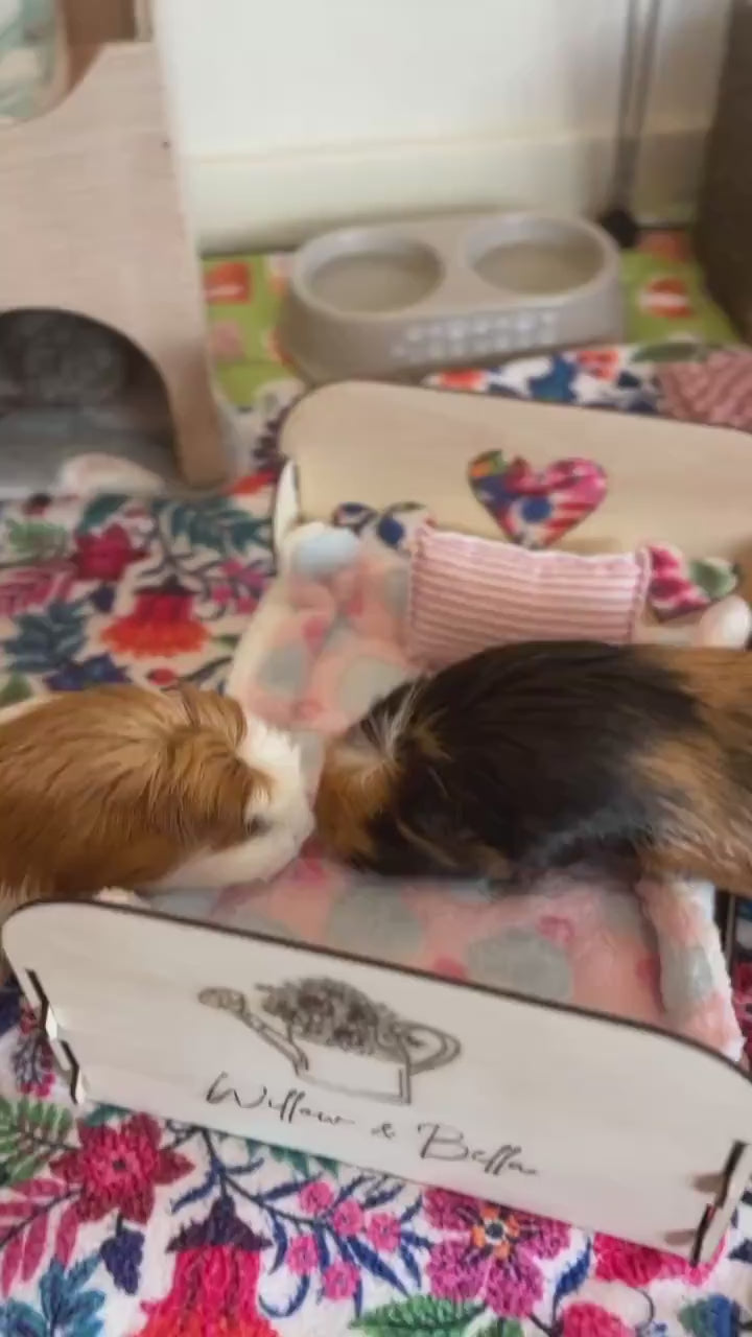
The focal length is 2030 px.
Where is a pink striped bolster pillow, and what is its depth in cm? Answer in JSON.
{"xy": [514, 595], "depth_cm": 116.0}
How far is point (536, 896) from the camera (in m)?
1.084
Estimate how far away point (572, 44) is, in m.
1.605
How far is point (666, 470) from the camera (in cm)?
123.5
